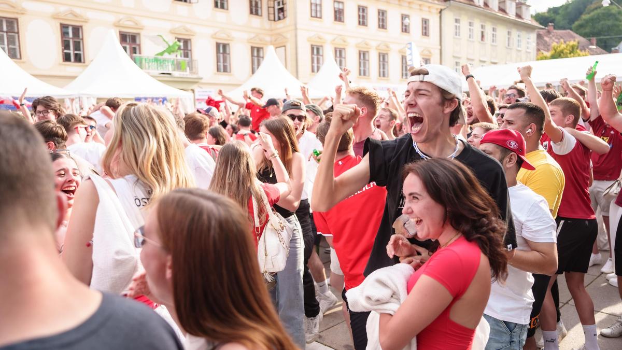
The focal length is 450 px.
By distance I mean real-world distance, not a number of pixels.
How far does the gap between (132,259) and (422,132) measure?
4.86 feet

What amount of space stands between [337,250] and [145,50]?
24.7 meters

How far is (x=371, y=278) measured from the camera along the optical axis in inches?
70.9

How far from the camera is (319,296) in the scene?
15.7 feet

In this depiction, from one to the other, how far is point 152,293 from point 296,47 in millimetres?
28894

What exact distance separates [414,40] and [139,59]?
22.1 m

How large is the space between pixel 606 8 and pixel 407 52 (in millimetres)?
72029

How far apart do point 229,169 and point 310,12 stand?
2876 centimetres

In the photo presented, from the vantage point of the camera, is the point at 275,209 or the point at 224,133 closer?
the point at 275,209

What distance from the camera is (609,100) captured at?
3.90m

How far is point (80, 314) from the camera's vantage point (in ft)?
2.77

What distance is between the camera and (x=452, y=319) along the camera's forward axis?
1688 millimetres

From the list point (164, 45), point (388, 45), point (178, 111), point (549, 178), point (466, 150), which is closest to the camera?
point (466, 150)

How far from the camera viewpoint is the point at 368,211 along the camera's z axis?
304cm

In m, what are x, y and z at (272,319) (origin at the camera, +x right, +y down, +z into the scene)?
(-0.11, 0.41, 1.28)

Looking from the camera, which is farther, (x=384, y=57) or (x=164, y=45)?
(x=384, y=57)

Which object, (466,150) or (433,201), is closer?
(433,201)

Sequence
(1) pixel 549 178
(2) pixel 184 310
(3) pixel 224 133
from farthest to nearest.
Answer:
(3) pixel 224 133 > (1) pixel 549 178 > (2) pixel 184 310

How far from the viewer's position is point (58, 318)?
82cm

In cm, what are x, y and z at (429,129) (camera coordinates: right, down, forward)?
(60, -23, 230)

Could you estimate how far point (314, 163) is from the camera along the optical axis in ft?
16.7

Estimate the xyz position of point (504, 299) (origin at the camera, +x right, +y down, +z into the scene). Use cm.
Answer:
(104, 67, 244)

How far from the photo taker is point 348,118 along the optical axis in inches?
85.0
